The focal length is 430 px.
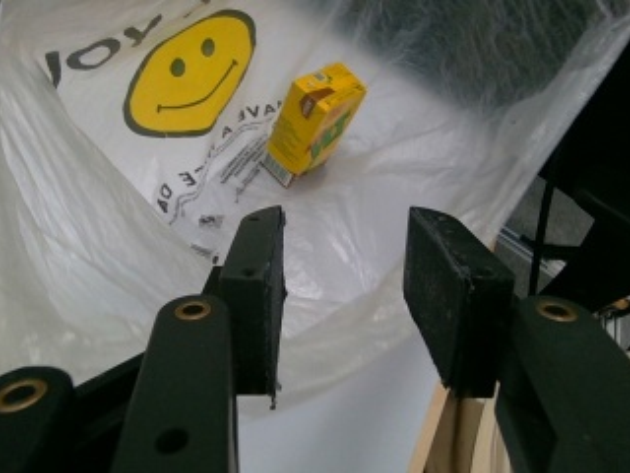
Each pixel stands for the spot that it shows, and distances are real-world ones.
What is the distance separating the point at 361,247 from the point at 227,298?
34.8 cm

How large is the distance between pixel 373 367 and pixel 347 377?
2.6 cm

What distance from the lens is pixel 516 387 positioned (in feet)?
0.239

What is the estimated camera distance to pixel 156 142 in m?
0.401

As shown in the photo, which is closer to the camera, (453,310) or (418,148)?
(453,310)

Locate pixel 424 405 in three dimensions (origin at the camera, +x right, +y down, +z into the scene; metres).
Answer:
(0.092, 0.142, 0.361)

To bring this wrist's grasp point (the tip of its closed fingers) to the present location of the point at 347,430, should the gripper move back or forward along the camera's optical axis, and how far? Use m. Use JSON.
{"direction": "forward", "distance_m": 0.217}

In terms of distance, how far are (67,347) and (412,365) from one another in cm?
27.2

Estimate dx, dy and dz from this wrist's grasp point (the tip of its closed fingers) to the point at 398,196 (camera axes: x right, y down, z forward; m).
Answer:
(0.085, -0.046, 0.361)

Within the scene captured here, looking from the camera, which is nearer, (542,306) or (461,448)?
(542,306)

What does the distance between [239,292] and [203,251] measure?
0.293 m

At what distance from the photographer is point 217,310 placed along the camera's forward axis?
74mm

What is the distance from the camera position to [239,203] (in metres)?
0.393

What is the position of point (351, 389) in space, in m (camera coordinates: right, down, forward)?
(0.029, 0.124, 0.348)

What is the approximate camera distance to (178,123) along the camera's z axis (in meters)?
0.413

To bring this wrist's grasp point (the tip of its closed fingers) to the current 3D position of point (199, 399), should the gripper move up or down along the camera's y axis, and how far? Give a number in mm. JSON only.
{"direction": "down", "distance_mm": 19}

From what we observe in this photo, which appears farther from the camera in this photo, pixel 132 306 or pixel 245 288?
pixel 132 306

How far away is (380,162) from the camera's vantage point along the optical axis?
490 mm

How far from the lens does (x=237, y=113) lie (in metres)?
0.439

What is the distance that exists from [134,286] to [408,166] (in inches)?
12.84

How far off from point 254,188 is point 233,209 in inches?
1.39

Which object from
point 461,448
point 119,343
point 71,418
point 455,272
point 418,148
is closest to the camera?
point 71,418

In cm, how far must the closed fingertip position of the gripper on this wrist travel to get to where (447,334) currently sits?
3.7

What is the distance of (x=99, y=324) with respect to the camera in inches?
11.86

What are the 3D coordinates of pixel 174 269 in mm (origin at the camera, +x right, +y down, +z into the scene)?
(-110, 25, 331)

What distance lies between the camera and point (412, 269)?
0.109 meters

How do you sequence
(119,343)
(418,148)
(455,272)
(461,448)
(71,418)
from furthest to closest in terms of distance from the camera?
1. (418,148)
2. (461,448)
3. (119,343)
4. (455,272)
5. (71,418)
